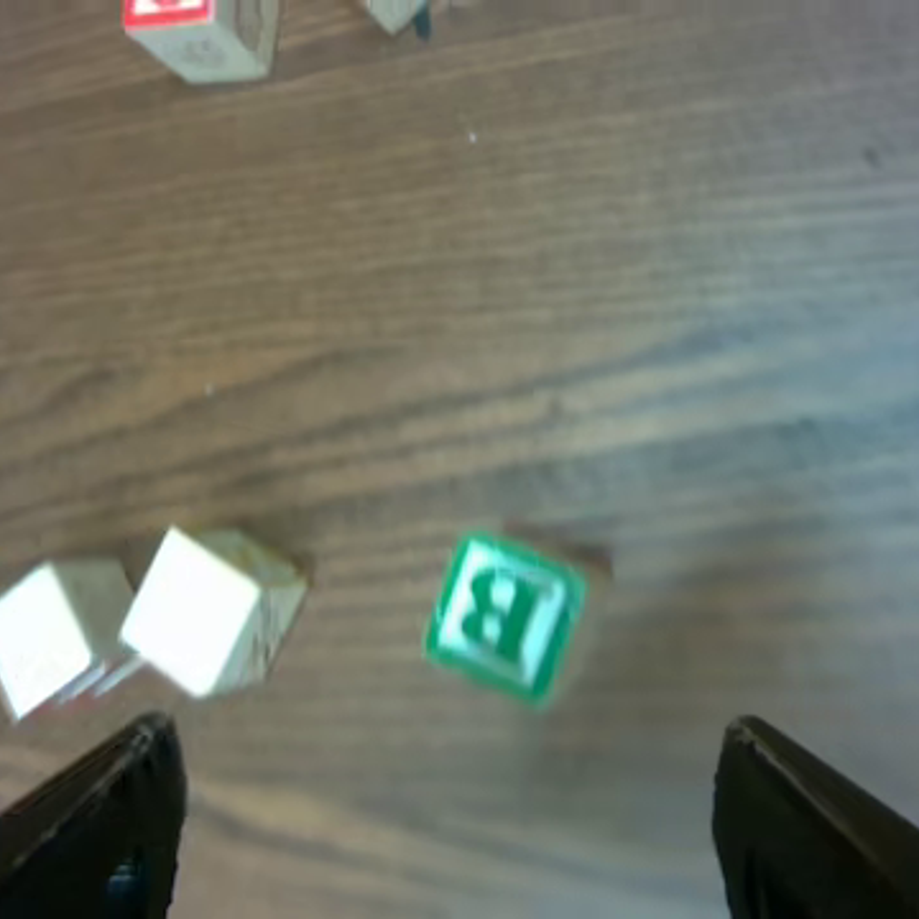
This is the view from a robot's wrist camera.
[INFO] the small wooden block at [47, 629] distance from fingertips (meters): 0.160
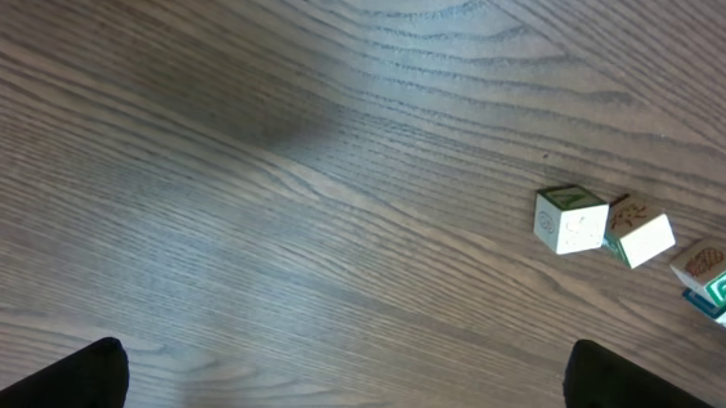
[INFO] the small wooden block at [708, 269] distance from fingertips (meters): 0.322
